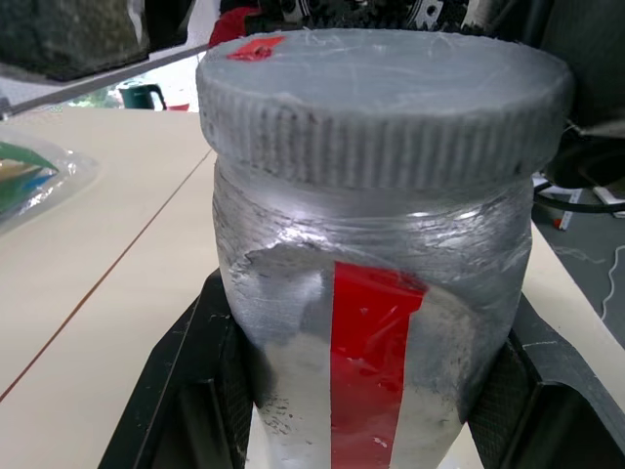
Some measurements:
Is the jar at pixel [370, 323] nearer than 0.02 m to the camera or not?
No.

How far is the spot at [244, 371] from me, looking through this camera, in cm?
7.0 cm.

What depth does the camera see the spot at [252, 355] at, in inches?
2.6 in.

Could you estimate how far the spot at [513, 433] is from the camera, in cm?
6.1 cm.

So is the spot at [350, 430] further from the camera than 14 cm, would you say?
No.

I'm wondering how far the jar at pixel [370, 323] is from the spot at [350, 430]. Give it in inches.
1.0 in.

